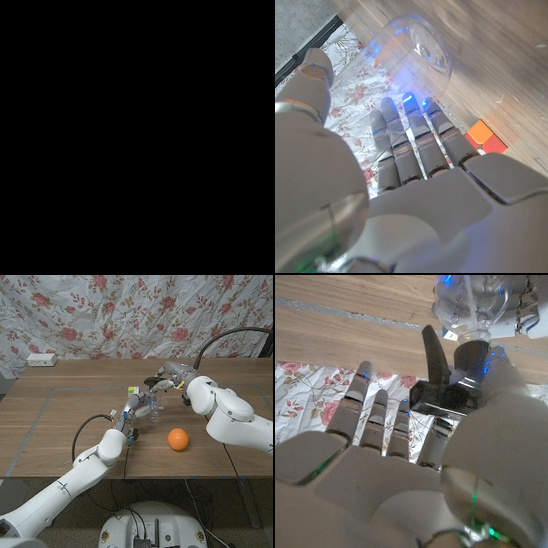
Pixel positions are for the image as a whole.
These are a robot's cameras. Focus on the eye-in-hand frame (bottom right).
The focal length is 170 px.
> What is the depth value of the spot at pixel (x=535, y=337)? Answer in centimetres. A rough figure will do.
Roughly 16 cm.
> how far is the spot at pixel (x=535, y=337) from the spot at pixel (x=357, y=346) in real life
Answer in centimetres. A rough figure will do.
39 cm or so.
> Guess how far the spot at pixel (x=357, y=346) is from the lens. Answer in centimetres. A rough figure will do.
Looks like 45 cm.
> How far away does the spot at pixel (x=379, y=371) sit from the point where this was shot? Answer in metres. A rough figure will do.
0.60 m or so.
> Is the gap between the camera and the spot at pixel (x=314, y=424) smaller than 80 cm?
Yes
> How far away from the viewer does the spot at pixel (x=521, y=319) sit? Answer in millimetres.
It's roughly 156 mm from the lens.
